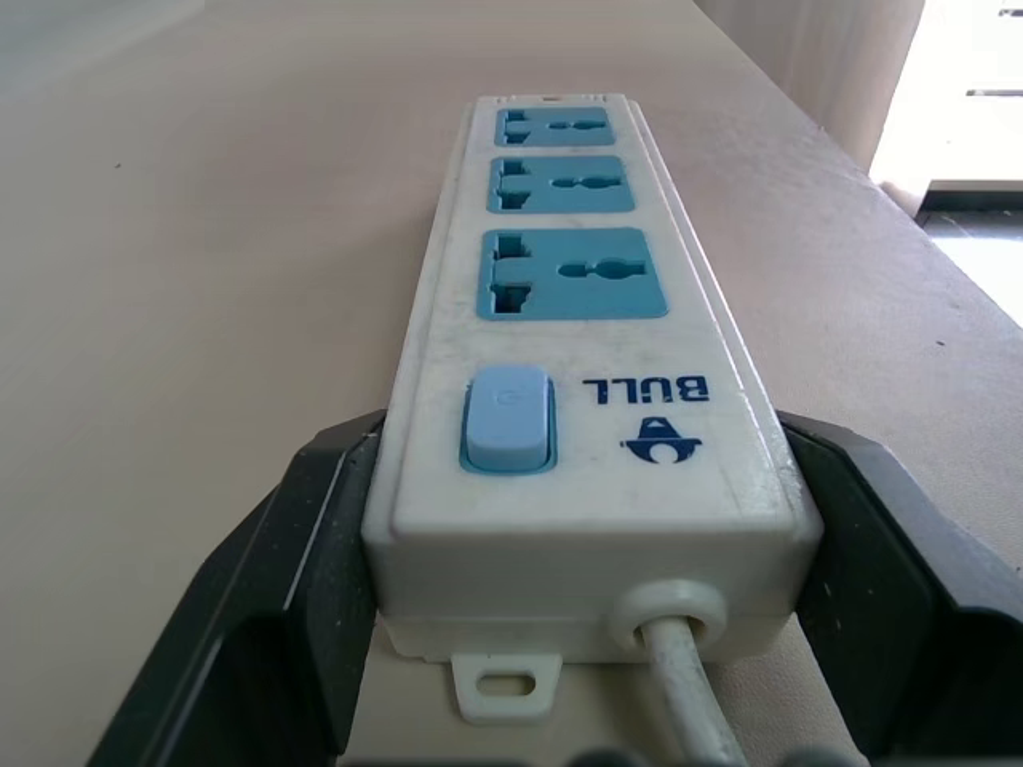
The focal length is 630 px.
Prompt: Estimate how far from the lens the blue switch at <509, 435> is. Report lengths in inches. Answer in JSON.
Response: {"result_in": 3.2}

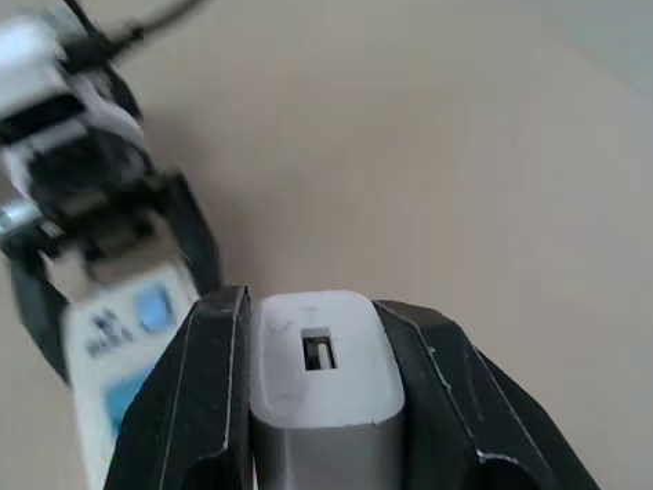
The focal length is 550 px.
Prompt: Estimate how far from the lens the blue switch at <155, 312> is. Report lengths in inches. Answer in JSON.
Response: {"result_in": 8.6}

